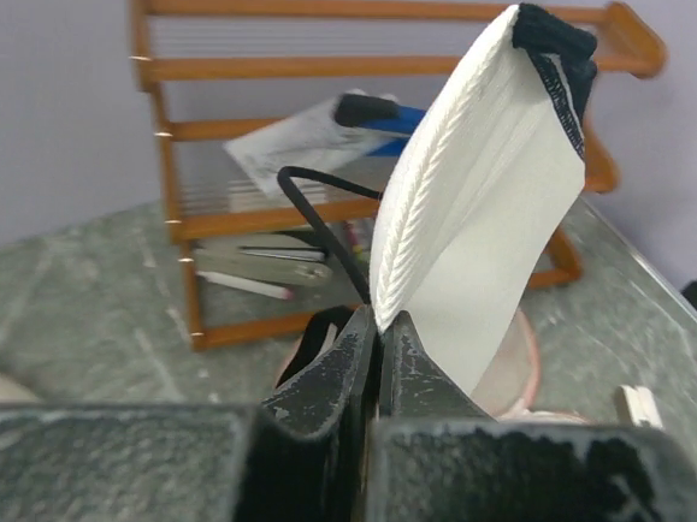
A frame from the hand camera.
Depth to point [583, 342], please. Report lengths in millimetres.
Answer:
638 millimetres
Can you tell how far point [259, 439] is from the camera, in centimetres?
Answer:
4 centimetres
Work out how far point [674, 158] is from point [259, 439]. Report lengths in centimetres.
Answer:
81 centimetres
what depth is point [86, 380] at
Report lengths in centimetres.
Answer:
55 centimetres
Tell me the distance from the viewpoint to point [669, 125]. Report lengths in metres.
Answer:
0.67 metres
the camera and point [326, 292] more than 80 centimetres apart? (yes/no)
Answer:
No
